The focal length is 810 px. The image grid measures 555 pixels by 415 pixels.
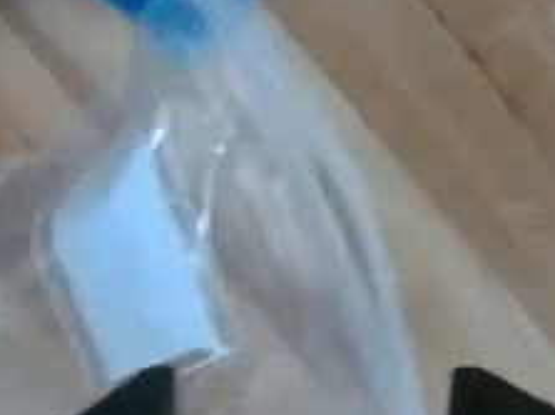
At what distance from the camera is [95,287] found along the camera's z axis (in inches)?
6.98

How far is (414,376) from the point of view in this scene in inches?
6.66

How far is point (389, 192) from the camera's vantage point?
0.162 m

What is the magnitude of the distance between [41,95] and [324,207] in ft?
0.210

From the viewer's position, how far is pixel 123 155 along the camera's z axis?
0.556 ft

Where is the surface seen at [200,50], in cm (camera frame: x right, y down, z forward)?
(-1.6, -3.1, 16.2)

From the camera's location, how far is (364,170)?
0.161 m

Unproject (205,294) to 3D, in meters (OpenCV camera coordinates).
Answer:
(-0.016, 0.019, 0.173)

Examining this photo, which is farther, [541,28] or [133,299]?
[133,299]

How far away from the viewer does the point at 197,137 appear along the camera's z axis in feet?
0.545

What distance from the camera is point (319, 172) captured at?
0.535 feet

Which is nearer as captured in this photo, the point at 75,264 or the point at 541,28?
the point at 541,28

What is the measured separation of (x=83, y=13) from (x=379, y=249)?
7.7cm

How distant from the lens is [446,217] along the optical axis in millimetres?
161

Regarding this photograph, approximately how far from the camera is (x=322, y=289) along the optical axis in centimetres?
16.8

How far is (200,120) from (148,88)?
0.041ft

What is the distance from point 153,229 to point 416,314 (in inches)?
2.28

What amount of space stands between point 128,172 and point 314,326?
0.168 ft

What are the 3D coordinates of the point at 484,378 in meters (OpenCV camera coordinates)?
(0.026, 0.022, 0.101)

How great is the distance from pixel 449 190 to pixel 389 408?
0.049 meters
